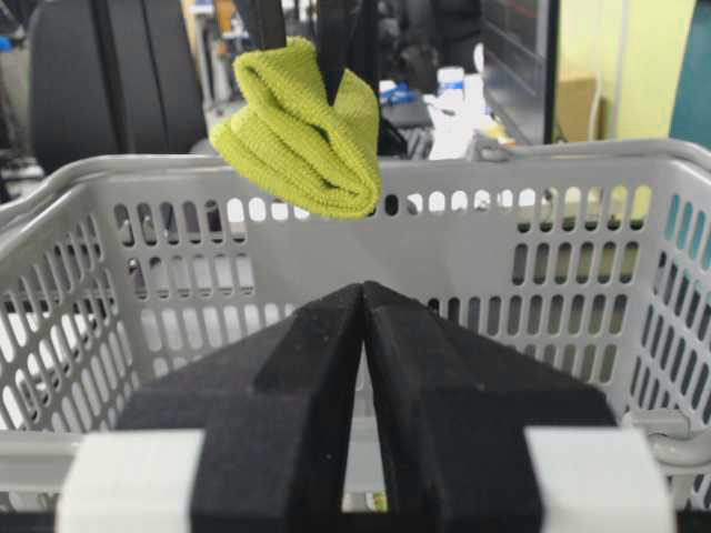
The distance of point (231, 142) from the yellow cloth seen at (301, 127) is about 32 mm.
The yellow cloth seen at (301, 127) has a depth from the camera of 304 mm.
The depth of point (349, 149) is 303 mm.
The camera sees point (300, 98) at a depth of 299 mm.
